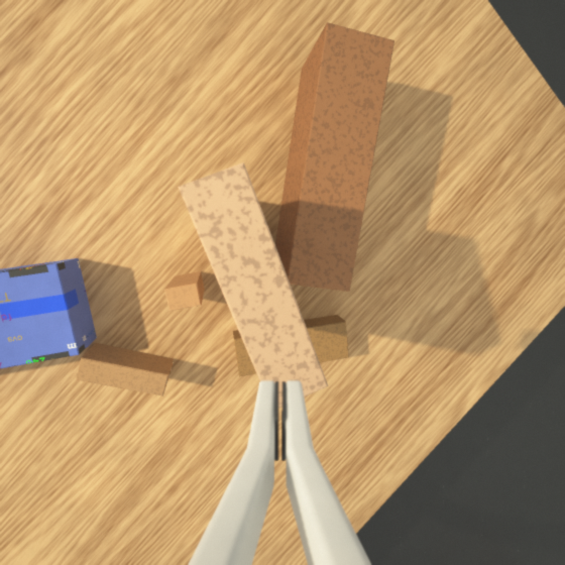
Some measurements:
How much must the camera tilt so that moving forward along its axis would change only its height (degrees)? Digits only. 13
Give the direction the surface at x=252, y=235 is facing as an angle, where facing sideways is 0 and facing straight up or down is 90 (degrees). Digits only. 90
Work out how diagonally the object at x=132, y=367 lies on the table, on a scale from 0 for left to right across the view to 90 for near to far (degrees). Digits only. 16
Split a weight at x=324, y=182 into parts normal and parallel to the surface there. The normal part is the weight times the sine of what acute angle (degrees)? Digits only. 90
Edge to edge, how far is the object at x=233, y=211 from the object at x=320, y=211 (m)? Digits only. 0.01
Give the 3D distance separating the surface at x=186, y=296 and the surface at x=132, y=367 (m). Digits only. 0.09
